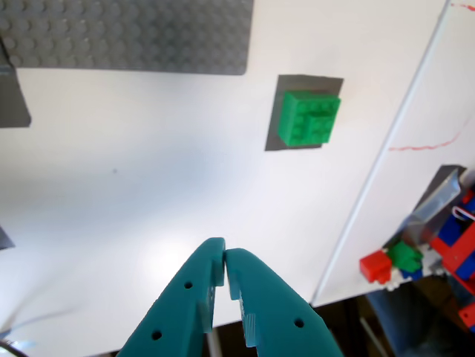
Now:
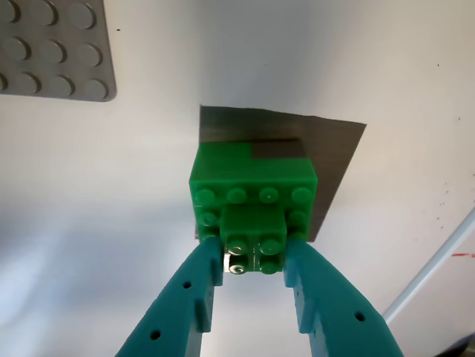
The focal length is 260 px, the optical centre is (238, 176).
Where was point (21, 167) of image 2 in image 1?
[192, 113]
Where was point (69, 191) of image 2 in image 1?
[211, 125]
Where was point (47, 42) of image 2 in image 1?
[228, 48]
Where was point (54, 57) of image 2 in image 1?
[229, 55]
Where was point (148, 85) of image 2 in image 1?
[260, 66]
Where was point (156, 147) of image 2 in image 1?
[257, 96]
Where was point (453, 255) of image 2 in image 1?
[389, 149]
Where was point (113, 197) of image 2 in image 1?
[230, 127]
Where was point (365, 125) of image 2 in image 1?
[345, 78]
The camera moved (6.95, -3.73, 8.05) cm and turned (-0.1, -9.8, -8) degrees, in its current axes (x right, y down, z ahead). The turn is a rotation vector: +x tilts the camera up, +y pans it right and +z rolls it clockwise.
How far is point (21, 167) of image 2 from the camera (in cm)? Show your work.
Match in image 1: (192, 113)
Lens distortion: small
With the camera's turn undone = (192, 113) rotated by (0.1, 9.8, 8) degrees = (246, 111)
Disparity in x = 246 - 21 = 225 px
Pixels from centre = 246 - 238 = 8 px
Depth = (focal length × move right - pixels from centre × move ahead) / disparity = (260 × 6.95 - 8 × 8.05) / 225 = (1807 - 64.4) / 225 = 1742.6 / 225 = 7.7 cm
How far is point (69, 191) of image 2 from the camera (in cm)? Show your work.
Match in image 1: (211, 125)
Lens distortion: small
With the camera's turn undone = (211, 125) rotated by (0.1, 9.8, 8) degrees = (263, 124)
Disparity in x = 263 - 69 = 194 px
Pixels from centre = 263 - 238 = 25 px
Depth = (focal length × move right - pixels from centre × move ahead) / disparity = (260 × 6.95 - 25 × 8.05) / 194 = (1807 - 201.25) / 194 = 1605.75 / 194 = 8.3 cm
